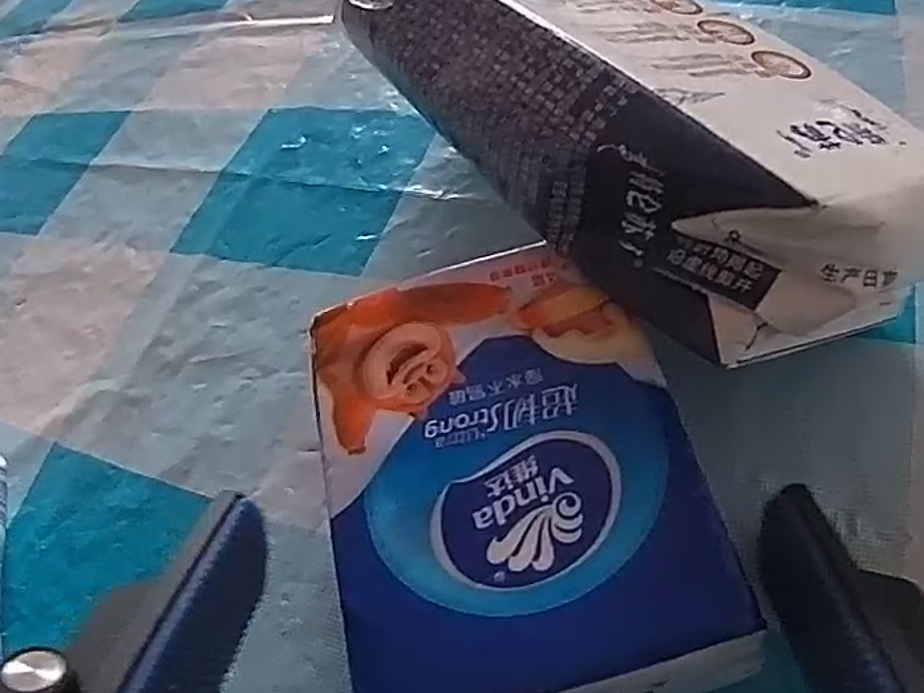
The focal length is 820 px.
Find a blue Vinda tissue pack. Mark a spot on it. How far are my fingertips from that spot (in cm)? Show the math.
Where the fingertips would meet: at (530, 516), depth ≈ 12.9 cm
Blue Vinda tissue pack: at (540, 572), depth ≈ 9.9 cm
Ahead = object depth - fingertip depth = 9.9 - 12.9 = -3.0 cm
Right of the fingertips ≈ 0.1 cm
Down from the fingertips ≈ -0.1 cm
Total distance = sqrt(ahead^2 + right^2 + down^2) = sqrt((-3.0)^2 + 0.1^2 + (-0.1)^2) = 3.0 cm
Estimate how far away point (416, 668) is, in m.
0.094
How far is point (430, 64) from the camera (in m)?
0.140
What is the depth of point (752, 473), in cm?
12.9
